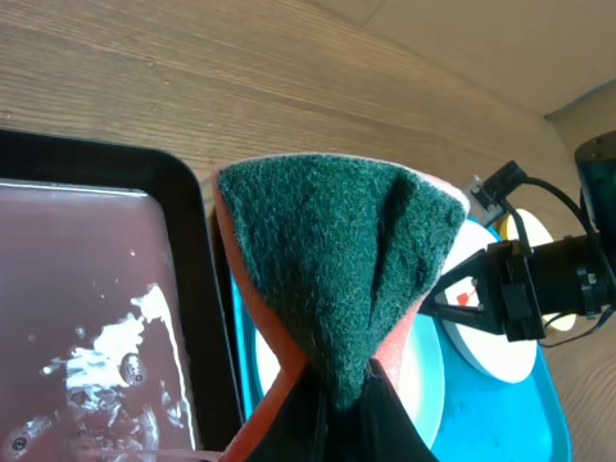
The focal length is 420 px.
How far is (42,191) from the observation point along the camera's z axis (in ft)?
0.786

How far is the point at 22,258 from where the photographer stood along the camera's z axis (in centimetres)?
22.2

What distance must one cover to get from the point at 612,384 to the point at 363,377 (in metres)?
0.751

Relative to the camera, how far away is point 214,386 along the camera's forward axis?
0.783 feet

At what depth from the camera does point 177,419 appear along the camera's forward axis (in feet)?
0.772

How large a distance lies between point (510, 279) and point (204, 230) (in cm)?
22.2

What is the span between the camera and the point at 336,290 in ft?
0.276

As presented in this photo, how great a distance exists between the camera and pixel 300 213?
88mm

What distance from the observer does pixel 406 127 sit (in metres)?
0.527

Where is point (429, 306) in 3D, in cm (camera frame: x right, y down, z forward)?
(10.7, 6.6, 36.1)

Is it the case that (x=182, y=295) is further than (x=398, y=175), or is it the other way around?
(x=182, y=295)

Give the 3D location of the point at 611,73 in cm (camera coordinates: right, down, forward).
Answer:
(62.3, -32.3, 80.3)

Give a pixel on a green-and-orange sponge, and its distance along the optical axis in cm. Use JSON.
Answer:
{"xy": [339, 257], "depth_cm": 8.6}

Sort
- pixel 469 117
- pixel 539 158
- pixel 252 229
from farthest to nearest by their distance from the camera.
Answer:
pixel 539 158 → pixel 469 117 → pixel 252 229

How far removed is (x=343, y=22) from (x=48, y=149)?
42.3cm

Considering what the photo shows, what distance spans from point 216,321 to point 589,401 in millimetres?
575

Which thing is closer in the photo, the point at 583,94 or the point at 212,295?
the point at 212,295

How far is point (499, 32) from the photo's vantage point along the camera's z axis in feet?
2.061
